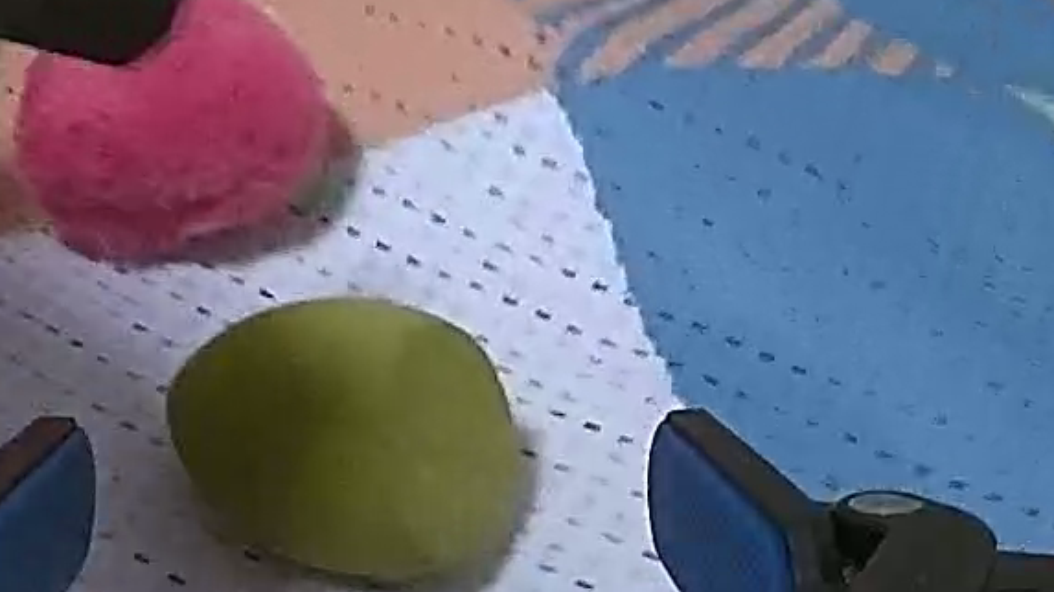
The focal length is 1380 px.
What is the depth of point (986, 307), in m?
0.236
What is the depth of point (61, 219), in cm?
25.3
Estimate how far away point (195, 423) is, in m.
0.197
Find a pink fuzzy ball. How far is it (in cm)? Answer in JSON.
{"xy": [188, 142], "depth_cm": 24.3}
